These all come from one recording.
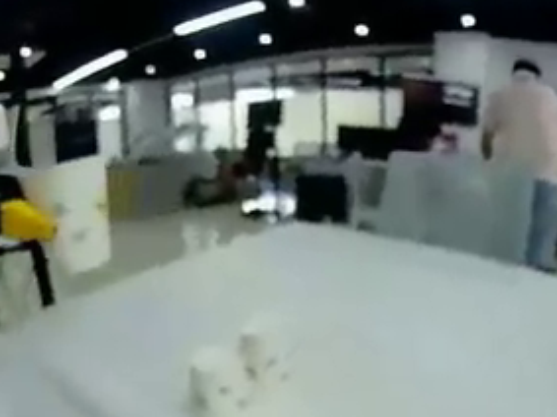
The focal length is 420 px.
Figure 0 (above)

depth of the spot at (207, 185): 6.04m.
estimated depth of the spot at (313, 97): 6.27m.
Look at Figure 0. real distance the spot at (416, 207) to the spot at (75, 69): 6.30m.
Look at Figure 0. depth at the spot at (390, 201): 1.22m.
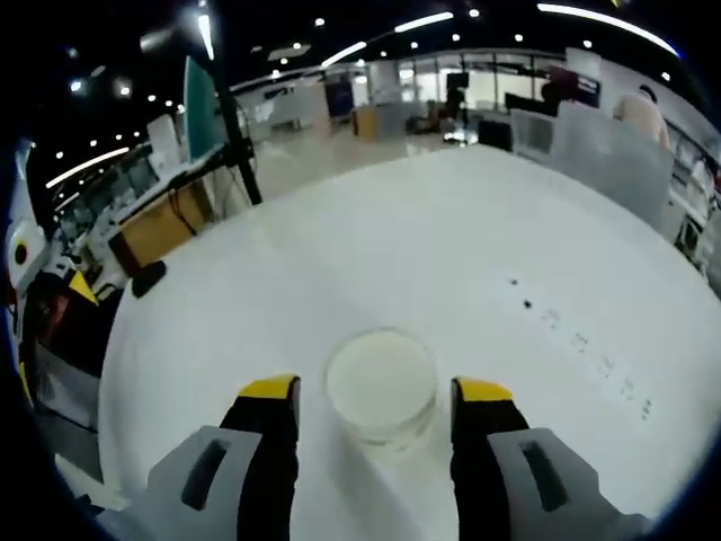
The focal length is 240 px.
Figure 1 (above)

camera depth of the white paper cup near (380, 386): 0.09m.
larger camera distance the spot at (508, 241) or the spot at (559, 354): The spot at (508, 241).
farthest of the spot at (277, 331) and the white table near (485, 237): The white table near (485, 237).
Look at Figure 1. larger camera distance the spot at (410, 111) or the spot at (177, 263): The spot at (410, 111).
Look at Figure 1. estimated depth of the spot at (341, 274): 0.27m.
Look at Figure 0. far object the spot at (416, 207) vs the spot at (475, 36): The spot at (475, 36).
